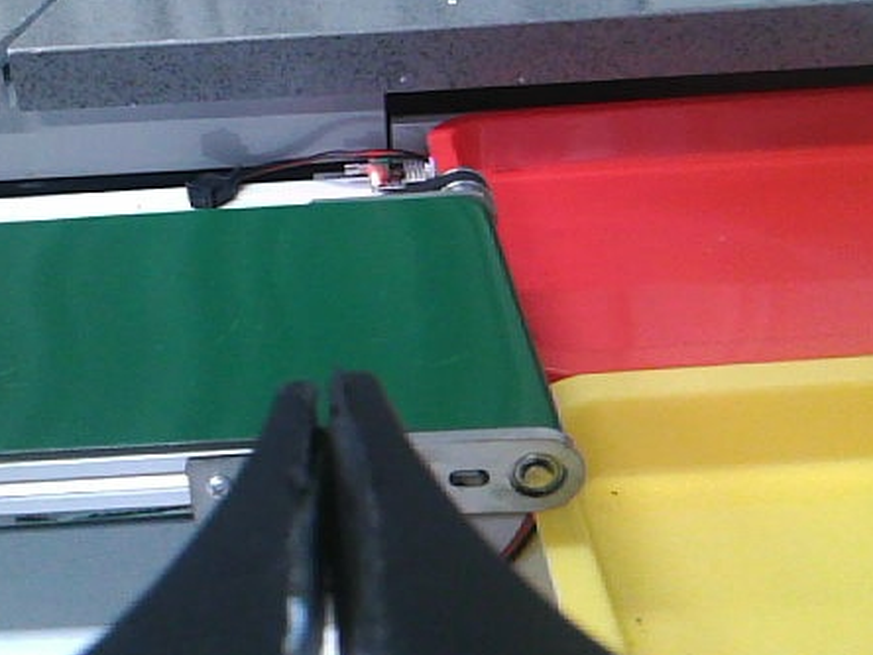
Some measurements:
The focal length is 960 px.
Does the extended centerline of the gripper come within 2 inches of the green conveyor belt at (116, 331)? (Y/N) N
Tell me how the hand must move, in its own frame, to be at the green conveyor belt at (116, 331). left by 2.8 inches, down by 3.6 inches and forward by 7.8 inches
